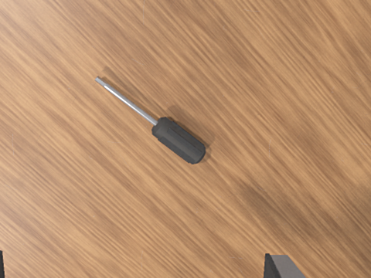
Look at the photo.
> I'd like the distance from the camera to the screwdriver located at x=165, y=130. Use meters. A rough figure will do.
approximately 0.39 m
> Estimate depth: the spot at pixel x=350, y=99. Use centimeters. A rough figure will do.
approximately 41 cm
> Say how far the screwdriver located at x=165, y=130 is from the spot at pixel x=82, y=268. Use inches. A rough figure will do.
approximately 7 in
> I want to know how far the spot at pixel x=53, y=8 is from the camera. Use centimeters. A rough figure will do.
approximately 37 cm
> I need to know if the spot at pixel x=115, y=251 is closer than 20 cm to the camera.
no
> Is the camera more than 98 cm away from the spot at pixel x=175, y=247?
no
